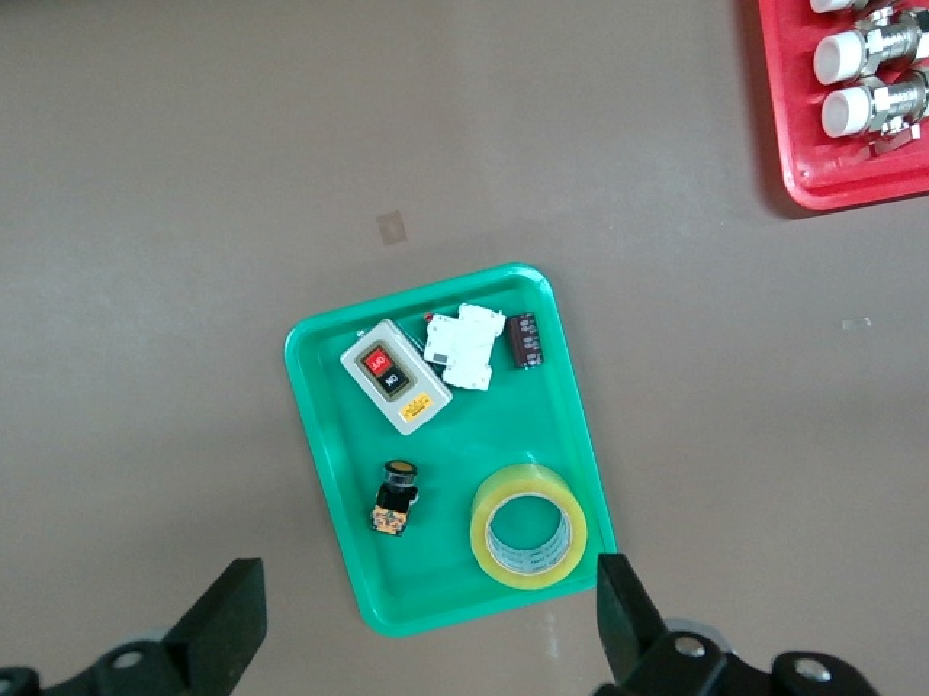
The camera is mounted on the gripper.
To grab the tape located at <524, 569>, do I steer left or right?
(1) left (2) right
2
How far laterally do the gripper fingers have to travel to be aligned with the button located at <379, 361>?
(1) 7.1cm to the left (2) 7.1cm to the right
1
After going 62cm forward, am I still short of the button located at <379, 361>?
(1) Yes (2) No
2
i need the depth for the tape located at <524, 569>
(1) 54.3cm (2) 33.1cm
1
Vertical misalignment, gripper frame, to the button located at <379, 361>: how much and which way?
(1) 2.5cm up (2) 2.5cm down
1
Where is the tape located at <524, 569> vertically relative to where my hand is pointing, in the wrist camera image?
(1) 17.8cm down (2) 17.8cm up
1
